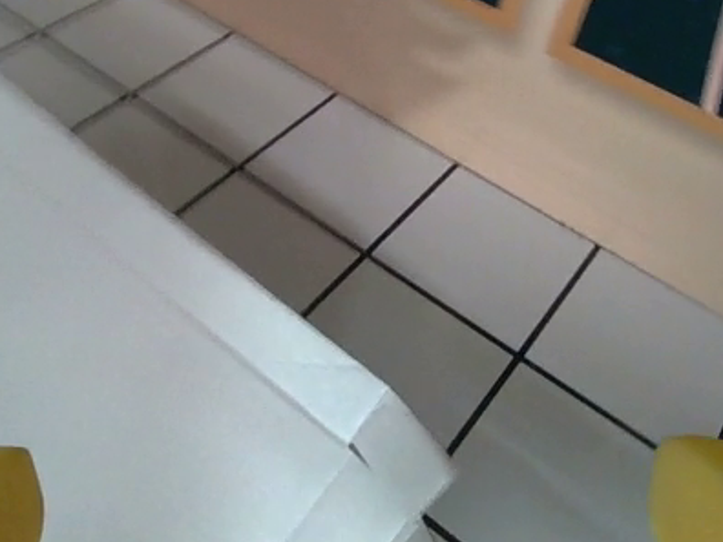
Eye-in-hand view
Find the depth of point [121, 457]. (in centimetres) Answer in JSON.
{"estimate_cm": 26.0}
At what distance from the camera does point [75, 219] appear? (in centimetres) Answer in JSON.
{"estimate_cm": 26.4}
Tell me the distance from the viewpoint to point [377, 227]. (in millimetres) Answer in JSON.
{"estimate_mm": 423}
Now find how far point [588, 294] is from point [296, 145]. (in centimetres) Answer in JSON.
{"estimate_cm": 19.8}
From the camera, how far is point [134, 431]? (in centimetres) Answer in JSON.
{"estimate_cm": 25.9}
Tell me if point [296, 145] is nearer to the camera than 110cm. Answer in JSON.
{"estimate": true}
